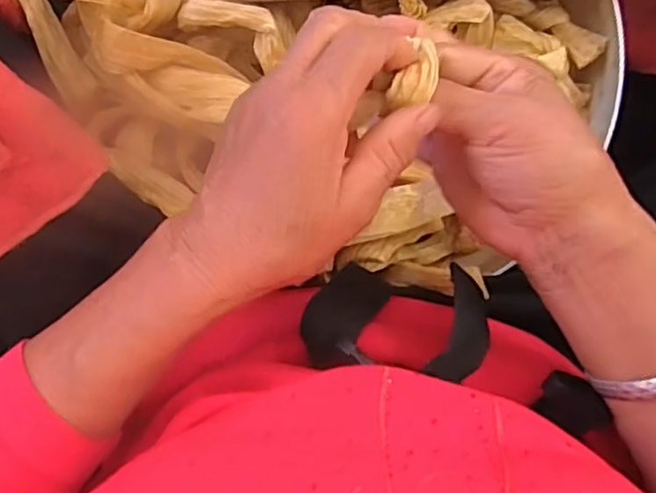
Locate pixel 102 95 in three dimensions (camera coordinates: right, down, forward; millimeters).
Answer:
(-143, -96, 378)

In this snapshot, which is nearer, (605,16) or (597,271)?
(597,271)

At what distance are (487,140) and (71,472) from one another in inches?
9.04

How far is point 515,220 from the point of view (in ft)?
0.957

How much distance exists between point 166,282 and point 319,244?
6.5 cm

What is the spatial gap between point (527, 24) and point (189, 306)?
0.292m

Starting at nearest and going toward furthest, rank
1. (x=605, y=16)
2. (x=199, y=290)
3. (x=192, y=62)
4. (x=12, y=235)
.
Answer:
1. (x=199, y=290)
2. (x=12, y=235)
3. (x=192, y=62)
4. (x=605, y=16)

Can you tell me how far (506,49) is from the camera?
1.295 ft

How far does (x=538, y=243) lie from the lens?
0.295m

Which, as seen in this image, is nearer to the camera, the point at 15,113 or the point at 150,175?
the point at 15,113

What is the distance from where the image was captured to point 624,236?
279 millimetres

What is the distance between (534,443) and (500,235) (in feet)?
0.286

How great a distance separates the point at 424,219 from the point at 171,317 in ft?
0.636

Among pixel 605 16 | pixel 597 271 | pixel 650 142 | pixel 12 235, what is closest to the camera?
pixel 597 271

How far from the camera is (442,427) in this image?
28.3cm

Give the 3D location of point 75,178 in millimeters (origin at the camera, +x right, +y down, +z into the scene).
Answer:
(-135, -37, 321)

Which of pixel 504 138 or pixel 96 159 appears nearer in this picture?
pixel 504 138

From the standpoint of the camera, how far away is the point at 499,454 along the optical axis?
10.69 inches

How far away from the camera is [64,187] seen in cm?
31.9

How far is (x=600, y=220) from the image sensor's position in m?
0.279

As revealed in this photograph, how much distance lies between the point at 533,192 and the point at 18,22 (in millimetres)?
308

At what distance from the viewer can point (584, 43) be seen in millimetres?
403

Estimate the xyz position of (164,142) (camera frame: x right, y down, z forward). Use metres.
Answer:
(-0.104, -0.066, 0.384)
